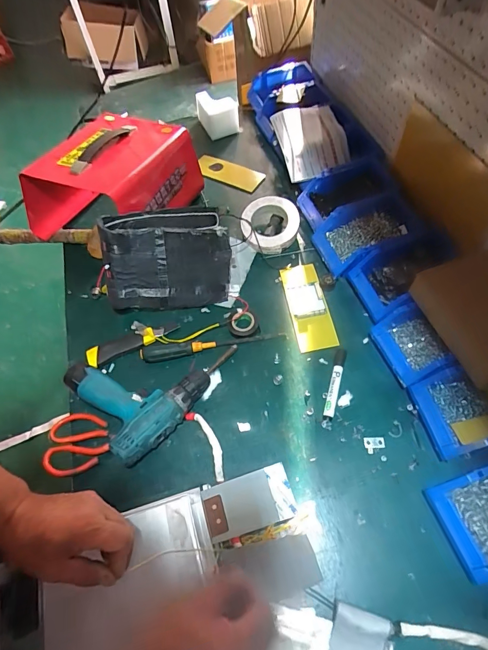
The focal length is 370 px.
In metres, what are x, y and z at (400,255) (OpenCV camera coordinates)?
(0.294, -0.130, 0.695)

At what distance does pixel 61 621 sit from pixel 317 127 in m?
0.992

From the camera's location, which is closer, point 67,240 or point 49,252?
point 67,240

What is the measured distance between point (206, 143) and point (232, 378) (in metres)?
0.742

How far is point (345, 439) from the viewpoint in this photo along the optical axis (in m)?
0.583

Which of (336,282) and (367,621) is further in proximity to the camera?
(336,282)

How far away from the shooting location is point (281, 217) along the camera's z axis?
2.680ft

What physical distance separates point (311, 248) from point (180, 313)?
313 millimetres

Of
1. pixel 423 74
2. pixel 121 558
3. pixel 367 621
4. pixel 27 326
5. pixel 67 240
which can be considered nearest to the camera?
pixel 121 558

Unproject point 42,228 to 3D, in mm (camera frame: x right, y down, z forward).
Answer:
(-472, -227, 865)

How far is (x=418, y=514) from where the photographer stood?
20.59 inches

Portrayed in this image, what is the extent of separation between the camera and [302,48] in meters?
1.082

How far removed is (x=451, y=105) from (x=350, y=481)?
3.565 feet

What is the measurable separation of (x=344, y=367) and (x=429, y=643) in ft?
1.218

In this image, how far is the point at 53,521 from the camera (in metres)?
0.372

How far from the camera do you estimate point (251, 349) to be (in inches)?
26.54

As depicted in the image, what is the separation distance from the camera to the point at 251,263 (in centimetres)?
79.3

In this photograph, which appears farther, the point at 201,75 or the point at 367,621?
the point at 201,75

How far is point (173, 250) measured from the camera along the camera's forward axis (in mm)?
669

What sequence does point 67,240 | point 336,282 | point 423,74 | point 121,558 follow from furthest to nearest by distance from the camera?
point 423,74
point 67,240
point 336,282
point 121,558

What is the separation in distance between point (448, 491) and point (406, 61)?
4.204 feet

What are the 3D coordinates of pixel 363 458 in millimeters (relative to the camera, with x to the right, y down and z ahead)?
(182, 205, 565)

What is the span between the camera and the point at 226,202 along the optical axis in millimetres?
889
